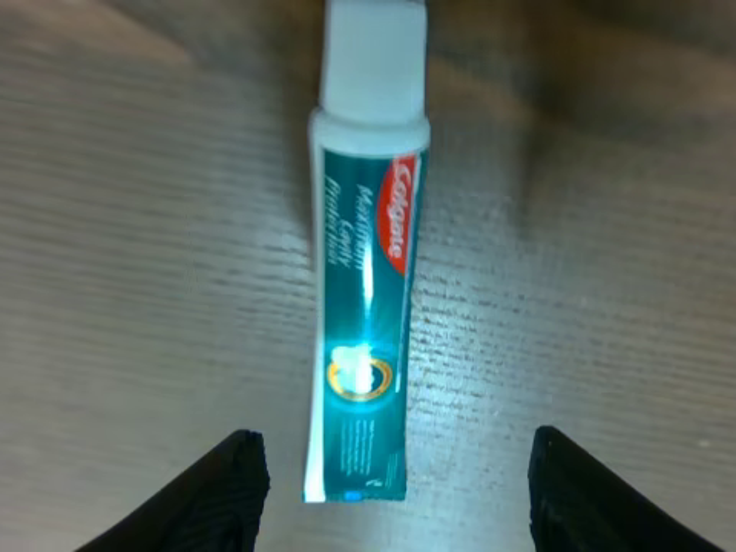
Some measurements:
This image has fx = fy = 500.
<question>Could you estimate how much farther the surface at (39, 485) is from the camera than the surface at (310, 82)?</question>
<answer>Approximately 7.8 cm.</answer>
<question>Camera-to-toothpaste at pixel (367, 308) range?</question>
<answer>10.4 cm from the camera.</answer>
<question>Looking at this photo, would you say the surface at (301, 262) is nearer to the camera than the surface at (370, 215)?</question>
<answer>no</answer>
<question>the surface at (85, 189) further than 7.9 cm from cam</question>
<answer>yes</answer>
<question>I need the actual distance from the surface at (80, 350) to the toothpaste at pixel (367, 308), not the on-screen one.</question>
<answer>My estimate is 9.3 cm.</answer>
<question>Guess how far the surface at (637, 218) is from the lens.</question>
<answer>The surface at (637, 218) sits about 11.0 cm away.</answer>
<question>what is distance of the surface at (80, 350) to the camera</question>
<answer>The depth is 14.4 cm.</answer>
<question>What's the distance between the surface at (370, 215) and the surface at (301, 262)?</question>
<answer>They're about 3.8 cm apart.</answer>
